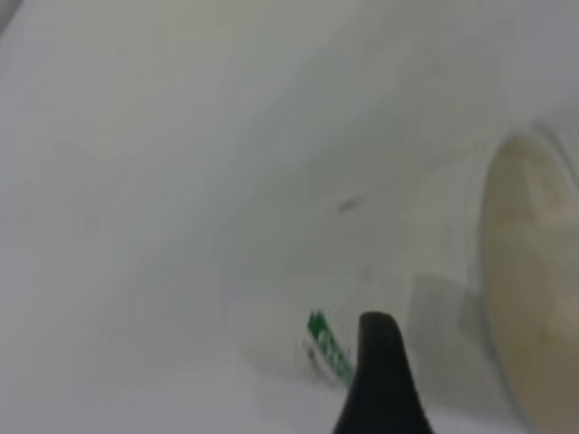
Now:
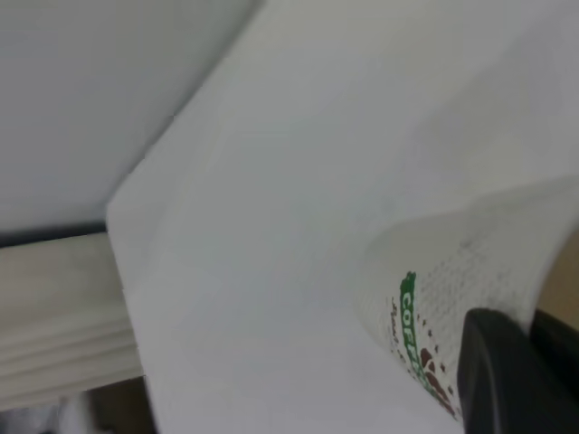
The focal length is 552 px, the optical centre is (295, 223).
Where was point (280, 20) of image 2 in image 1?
out of view
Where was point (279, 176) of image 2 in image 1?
[62, 164]
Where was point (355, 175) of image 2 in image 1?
[133, 162]
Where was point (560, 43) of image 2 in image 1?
[294, 26]
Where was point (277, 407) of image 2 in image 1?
[73, 413]
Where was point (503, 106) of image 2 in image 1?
[253, 89]
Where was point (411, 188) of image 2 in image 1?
[182, 173]
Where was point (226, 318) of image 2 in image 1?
[20, 322]
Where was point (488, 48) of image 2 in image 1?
[236, 30]
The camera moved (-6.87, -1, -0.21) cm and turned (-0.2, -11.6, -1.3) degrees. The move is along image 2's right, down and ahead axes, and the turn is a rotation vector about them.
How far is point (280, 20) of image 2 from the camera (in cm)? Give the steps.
In image 1: out of view, so can't triangulate
Depth ≈ 40.1 cm
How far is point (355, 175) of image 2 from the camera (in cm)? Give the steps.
In image 1: (133, 162)
Lens distortion: small
With the camera's turn undone = (133, 162) rotated by (0.2, 11.6, 1.3) degrees = (250, 160)
Shift in x = 250 - 355 = -105 px
Pixels from centre = 250 - 295 = -45 px
Depth = (focal length * move right - pixels from centre * move ahead) / shift = (552 * (-6.87) - (-45) * (-0.21)) / (-105) = (-3792.24 - 9.45) / (-105) = -3801.69 / (-105) = 36.2 cm
